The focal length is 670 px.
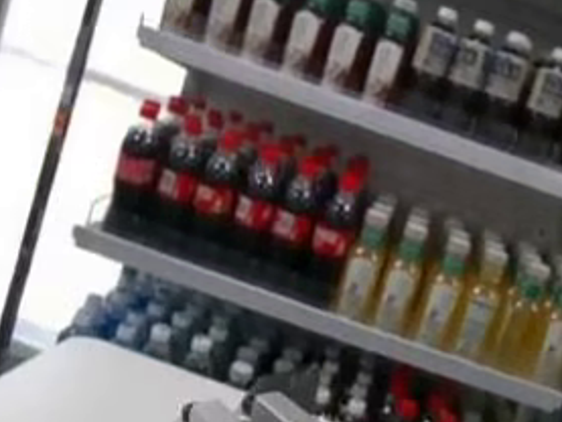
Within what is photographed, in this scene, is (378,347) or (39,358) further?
(378,347)

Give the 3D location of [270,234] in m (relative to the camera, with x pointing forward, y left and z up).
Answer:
(1.184, 0.012, -0.041)

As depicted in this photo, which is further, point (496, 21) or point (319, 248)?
point (496, 21)

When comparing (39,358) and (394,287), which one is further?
(394,287)

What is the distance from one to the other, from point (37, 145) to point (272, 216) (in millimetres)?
1051

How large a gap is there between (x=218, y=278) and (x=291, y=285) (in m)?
0.123

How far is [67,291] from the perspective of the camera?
1.932m

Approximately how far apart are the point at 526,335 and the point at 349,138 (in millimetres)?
570

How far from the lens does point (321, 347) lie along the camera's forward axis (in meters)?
1.367

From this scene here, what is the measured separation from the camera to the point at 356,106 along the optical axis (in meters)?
1.133

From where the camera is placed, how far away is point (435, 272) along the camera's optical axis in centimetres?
113.4

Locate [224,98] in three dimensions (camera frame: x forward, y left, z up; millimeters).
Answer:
(1509, 116, 245)

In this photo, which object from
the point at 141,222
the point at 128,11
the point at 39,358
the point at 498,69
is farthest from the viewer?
the point at 128,11

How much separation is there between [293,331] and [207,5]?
0.650m

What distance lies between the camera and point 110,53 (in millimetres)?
1855

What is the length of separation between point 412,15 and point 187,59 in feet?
1.293

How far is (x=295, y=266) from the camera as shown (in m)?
1.189

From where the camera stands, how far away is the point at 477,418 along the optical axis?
124.8 centimetres

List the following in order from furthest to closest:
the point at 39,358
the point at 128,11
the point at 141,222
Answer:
1. the point at 128,11
2. the point at 141,222
3. the point at 39,358

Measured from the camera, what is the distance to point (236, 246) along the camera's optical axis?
47.47 inches

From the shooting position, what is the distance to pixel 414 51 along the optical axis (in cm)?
114.6

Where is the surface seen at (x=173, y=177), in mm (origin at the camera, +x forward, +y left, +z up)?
(1202, 176, 57)

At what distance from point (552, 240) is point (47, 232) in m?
1.315
